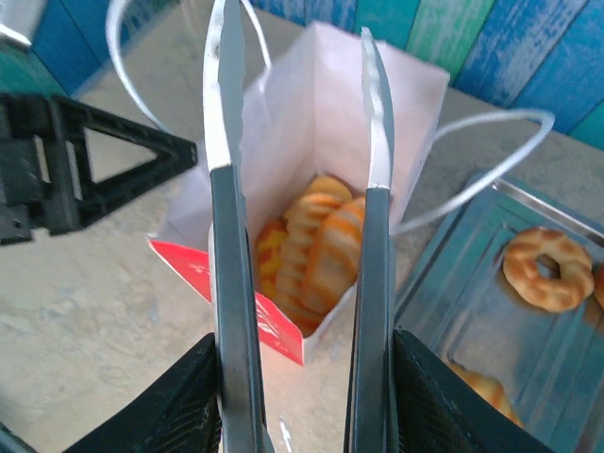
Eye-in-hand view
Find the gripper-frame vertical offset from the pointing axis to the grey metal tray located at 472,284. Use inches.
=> Move the gripper 8.2 inches down.
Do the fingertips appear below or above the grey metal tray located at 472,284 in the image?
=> The fingertips appear below the grey metal tray located at 472,284 in the image.
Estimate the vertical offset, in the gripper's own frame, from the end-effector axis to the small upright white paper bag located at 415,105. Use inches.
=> Move the gripper 0.9 inches up.
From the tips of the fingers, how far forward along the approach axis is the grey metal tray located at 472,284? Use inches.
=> About 12.2 inches along the axis.
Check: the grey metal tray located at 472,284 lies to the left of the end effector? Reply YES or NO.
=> NO
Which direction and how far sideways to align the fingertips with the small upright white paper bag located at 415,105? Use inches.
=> About 3.3 inches to the right.
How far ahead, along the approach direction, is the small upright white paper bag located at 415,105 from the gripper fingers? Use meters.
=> 0.226 meters forward.
